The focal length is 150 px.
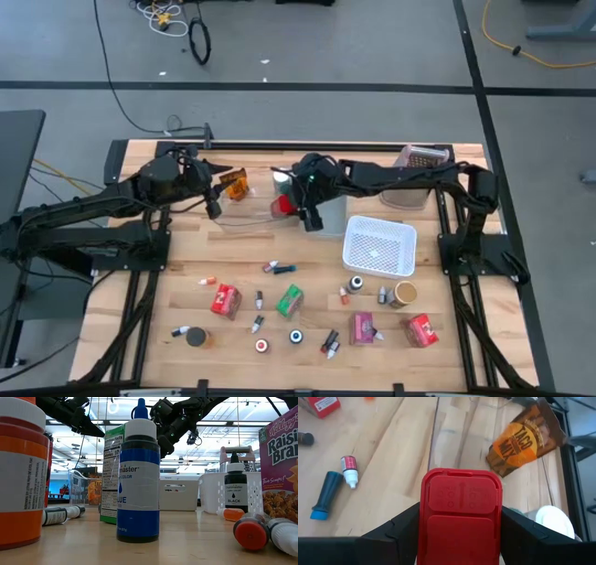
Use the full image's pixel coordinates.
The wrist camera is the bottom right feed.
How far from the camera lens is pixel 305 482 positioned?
0.211 metres

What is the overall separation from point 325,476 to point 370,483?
0.062m

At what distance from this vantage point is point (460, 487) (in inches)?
3.46

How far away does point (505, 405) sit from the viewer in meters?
0.388

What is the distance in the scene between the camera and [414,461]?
26.4cm

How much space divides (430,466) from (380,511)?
108 millimetres

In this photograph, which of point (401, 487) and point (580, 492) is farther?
point (580, 492)

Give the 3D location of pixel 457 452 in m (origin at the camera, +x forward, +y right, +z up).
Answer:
(0.293, 0.022, 0.057)

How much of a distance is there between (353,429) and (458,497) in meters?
0.260

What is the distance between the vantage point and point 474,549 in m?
0.084

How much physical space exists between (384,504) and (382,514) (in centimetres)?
1.6

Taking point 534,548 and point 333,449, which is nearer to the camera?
point 534,548

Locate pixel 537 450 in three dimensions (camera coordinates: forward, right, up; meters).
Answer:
(0.215, 0.132, 0.044)

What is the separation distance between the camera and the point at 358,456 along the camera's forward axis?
24.4 cm

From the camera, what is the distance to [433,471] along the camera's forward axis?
0.092 metres

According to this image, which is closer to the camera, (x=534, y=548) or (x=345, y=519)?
(x=534, y=548)

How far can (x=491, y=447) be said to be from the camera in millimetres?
286
